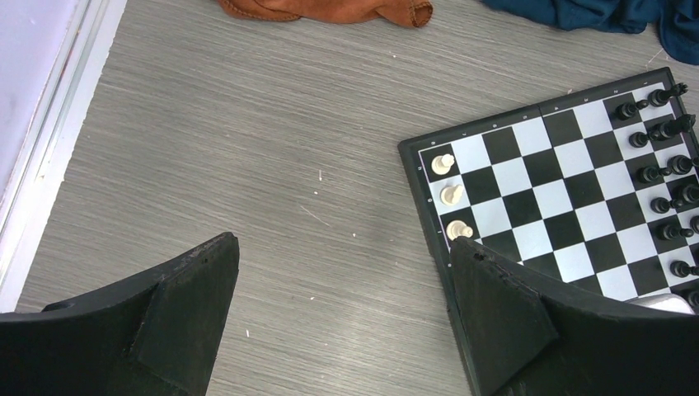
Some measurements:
Do you know how far the fingertips are from the small square chessboard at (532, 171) in cm? Just the number.

26.6

is the gripper right of the white pawn at (443, 162)

No.

Tell me how much farther the gripper must advance to line up with the white pawn at (443, 162). Use cm. Just the number.

14.7

